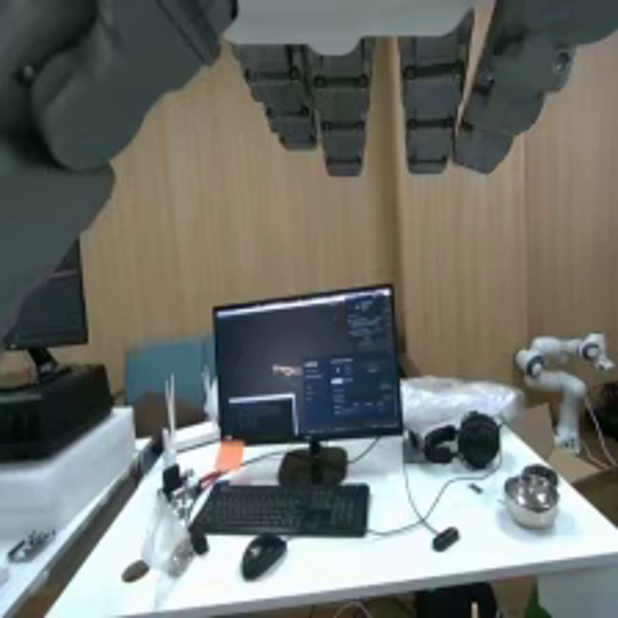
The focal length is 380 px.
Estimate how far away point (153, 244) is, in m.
2.835
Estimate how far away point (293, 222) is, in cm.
279.7
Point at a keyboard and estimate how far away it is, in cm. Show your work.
Position in the image: (282, 509)
Opposite edges: (200, 510), (368, 510)
Size in pixels = 368 - 200 = 168 px
Actual size: about 44.5 cm
Depth = focal length * actual size / size in pixels = 380 * 44.5 / 168 = 100.7 cm
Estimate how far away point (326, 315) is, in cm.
111.4
